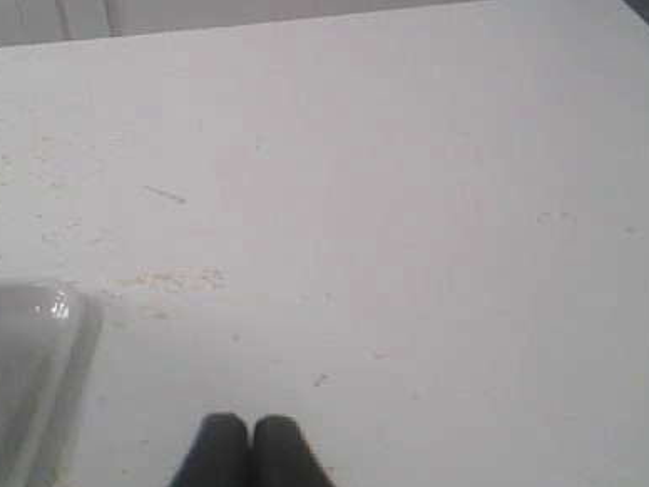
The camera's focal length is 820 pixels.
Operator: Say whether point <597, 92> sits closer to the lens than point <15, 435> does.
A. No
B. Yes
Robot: A.
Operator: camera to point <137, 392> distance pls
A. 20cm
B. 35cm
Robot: B.
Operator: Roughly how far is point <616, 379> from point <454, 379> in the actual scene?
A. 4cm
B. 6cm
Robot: B.
